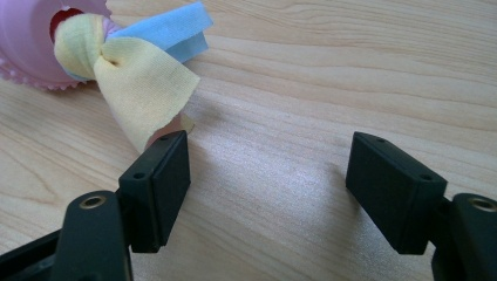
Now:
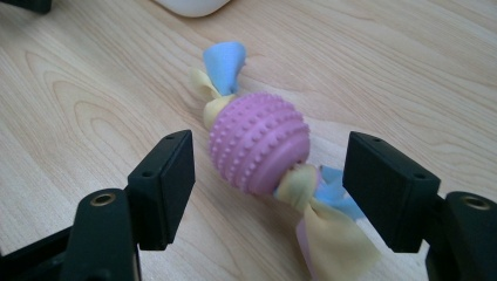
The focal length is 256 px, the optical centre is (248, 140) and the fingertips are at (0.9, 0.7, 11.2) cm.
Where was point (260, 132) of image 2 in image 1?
out of view
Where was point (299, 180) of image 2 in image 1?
[74, 31]
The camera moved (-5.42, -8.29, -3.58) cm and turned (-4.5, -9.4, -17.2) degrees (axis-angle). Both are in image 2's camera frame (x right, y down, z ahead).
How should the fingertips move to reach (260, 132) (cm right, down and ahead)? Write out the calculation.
Same point in image 1: out of view, so can't triangulate
Depth ≈ 12.0 cm
Right of the camera = (x − centre x) × depth / focal length = (260 − 248) × 12.0 / 256 = 0.6 cm
Down from the camera = (y − centre y) × depth / focal length = (132 − 140) × 12.0 / 256 = -0.4 cm
From the fingertips = (right, down, depth) − fingertips = (0.6, -0.4, 12.0) − (0.9, 0.7, 11.2) = (-0.3, -1.1, 0.8) cm
If I closed now, would that point be between the fingertips? maybe
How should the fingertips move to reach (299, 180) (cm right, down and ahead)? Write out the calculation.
Same point in image 1: (74, 31)
Lens distortion: small
With the camera's turn undone = (74, 31) rotated by (4.5, 9.4, 17.2) degrees = (163, -23)
Parallax in y = -23 − 180 = -203 px
Pixels from centre = -23 − 140 = -163 px
Depth = (focal length × move down − pixels from centre × move ahead) / parallax = (256 × (-8.29) − (-163) × (-3.58)) / (-203) = (-2122.24 − 583.54) / (-203) = -2705.78 / (-203) = 13.3 cm
Right of the camera = (x − centre x) × depth / focal length = (299 − 248) × 13.3 / 256 = 2.6 cm
Down from the camera = (y − centre y) × depth / focal length = (180 − 140) × 13.3 / 256 = 2.1 cm
From the fingertips = (right, down, depth) − fingertips = (2.6, 2.1, 13.3) − (0.9, 0.7, 11.2) = (1.7, 1.4, 2.1) cm
If I closed now, would that point be between the fingertips? no
